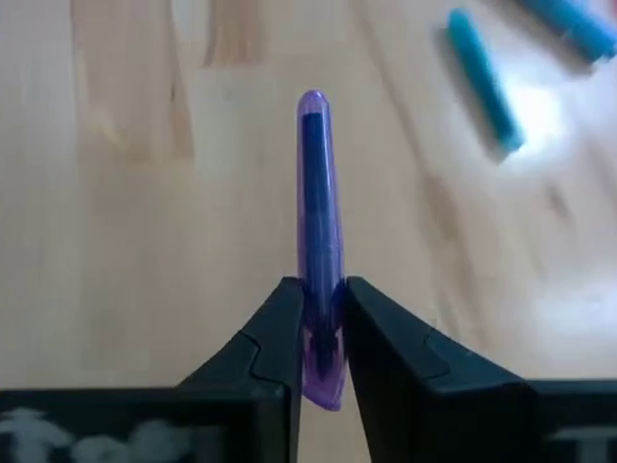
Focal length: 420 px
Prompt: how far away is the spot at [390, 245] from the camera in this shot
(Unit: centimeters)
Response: 17.8 cm

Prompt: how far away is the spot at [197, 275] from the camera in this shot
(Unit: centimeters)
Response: 15.1 cm

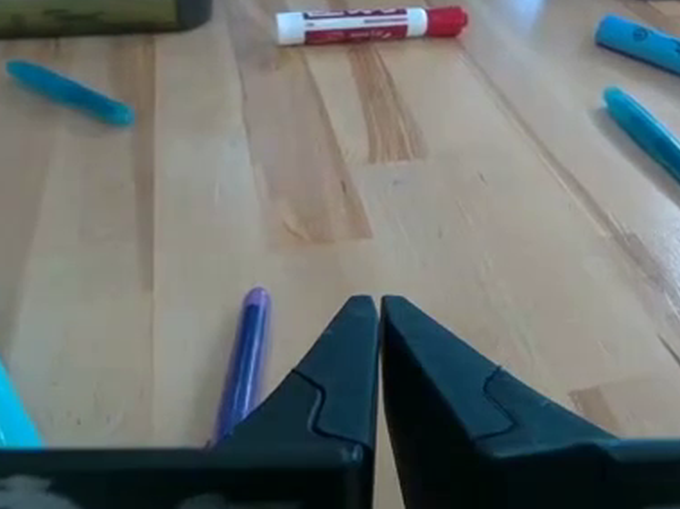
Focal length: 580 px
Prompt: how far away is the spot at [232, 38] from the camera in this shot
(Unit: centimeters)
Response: 35.4 cm

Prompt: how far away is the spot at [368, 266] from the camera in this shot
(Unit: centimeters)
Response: 22.8 cm

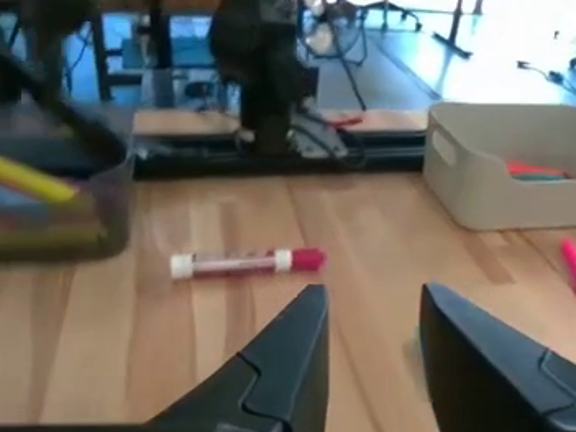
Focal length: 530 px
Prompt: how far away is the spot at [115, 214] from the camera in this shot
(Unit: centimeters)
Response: 42.3 cm

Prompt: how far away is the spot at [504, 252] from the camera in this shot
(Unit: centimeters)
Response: 47.4 cm

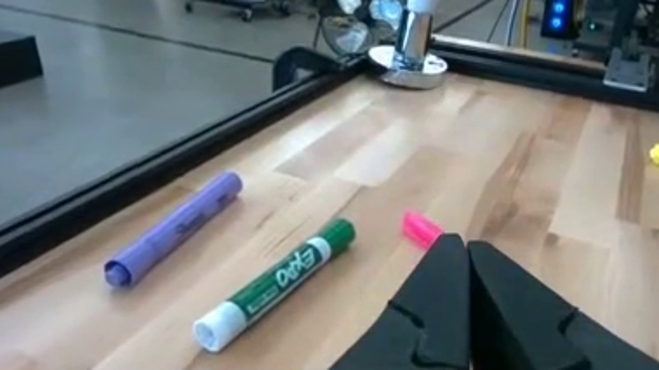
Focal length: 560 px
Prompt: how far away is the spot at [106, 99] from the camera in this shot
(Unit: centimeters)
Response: 269.6 cm

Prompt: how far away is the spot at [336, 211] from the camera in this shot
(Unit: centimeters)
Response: 40.1 cm

